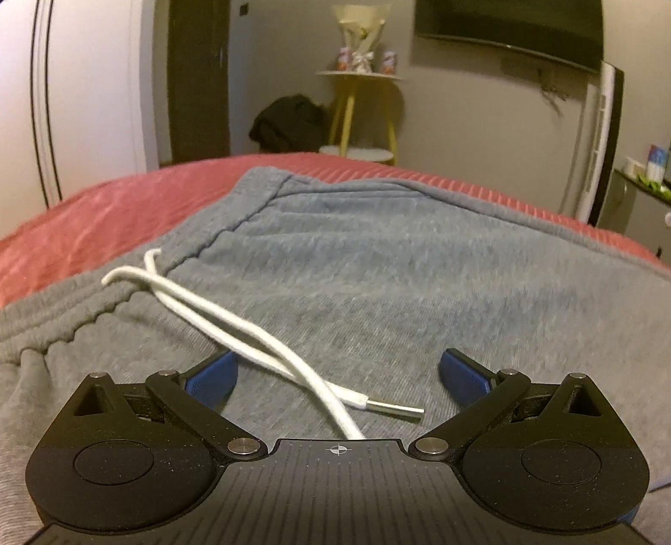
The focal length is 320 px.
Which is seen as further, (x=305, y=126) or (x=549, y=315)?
(x=305, y=126)

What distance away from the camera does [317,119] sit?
171.0 cm

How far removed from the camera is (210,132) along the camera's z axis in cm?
259.4

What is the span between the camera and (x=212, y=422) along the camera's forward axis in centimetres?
6.8

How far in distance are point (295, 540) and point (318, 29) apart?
236.6cm

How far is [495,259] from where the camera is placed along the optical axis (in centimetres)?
23.6

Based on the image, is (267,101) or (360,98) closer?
(360,98)

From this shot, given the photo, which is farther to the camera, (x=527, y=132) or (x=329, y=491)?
(x=527, y=132)

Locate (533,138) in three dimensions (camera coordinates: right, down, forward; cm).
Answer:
(107.3, -73.9, 137.7)

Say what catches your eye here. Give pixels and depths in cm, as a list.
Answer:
- white drawstring (234, 332): 13.8 cm

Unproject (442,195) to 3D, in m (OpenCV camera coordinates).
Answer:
(0.117, -0.085, 0.329)

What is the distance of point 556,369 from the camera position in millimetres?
140

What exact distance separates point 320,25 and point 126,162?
1506 millimetres

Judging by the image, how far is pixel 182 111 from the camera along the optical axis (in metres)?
2.674

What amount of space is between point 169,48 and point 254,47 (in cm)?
132.8

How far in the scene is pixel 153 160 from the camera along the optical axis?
1563 mm

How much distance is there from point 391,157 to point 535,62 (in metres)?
1.024

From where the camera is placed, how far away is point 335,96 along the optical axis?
1878mm
